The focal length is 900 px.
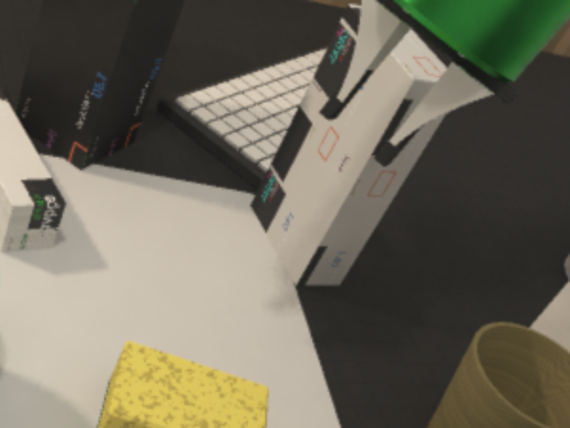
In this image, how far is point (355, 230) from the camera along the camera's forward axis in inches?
25.62

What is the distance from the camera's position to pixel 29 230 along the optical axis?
56.9 cm

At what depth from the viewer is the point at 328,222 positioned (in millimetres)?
637

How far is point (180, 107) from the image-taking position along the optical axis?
2.536 ft

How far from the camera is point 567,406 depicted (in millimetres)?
585

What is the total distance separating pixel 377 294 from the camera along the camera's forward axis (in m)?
0.70

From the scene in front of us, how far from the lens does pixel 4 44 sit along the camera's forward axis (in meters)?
0.77
